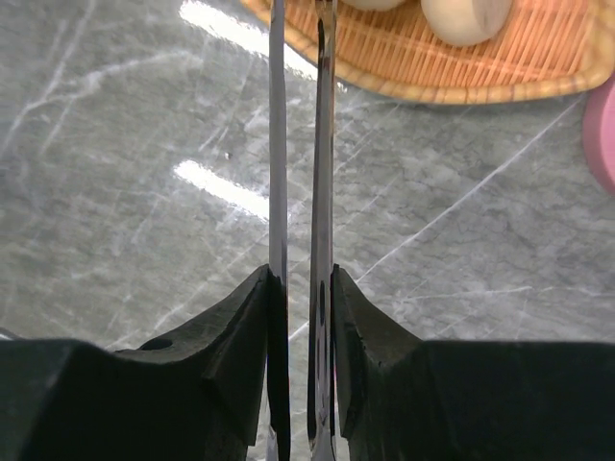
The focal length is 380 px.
Which is the more distant of the surface at (135, 274) and the surface at (345, 327)? Use a full sentence. Of the surface at (135, 274) and the surface at (345, 327), the camera is farther from the surface at (135, 274).
How far is the surface at (437, 213) from me, looking through this camera? Use a full sentence. Looking through the camera, the surface at (437, 213) is about 274 mm away.
If you measured straight from the surface at (345, 327) to the surface at (293, 44) with a ruler, what would you get? Use a full sentence. The vector from the surface at (345, 327) to the surface at (293, 44) has a length of 202 mm.
camera to the surface at (168, 180) distance pls
Use a full sentence. From the lens, the surface at (168, 180) is about 301 mm away.
Tell me how far into the scene the surface at (466, 276) sits, measured from the camera. Tell me briefly. The depth at the surface at (466, 276) is 282 mm.
Relative to the camera, is the surface at (293, 44) nearer than the surface at (416, 349)? Yes or no? No.
How far would I have to move to get from the surface at (135, 274) to the surface at (437, 213) in a straight line? Use a full sentence. Measured in 3D, the distance from the surface at (135, 274) to the surface at (437, 213) is 257 mm.
What is the distance between the surface at (168, 180) and the surface at (416, 349), measured point to point? Use a full sentence. From the surface at (168, 180) to the surface at (416, 349) it is 299 mm.
